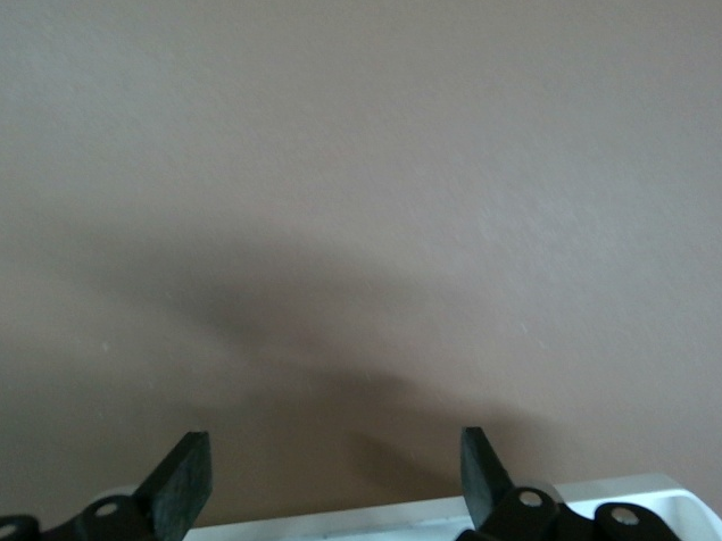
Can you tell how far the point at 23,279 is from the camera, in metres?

0.227 m, roughly.

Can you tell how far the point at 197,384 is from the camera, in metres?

0.222 m, roughly.

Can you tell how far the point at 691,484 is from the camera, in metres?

0.204 m, roughly.

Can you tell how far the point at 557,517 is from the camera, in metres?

0.100 m, roughly.

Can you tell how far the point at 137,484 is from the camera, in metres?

0.228 m, roughly.

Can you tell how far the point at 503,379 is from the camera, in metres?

0.209 m, roughly.

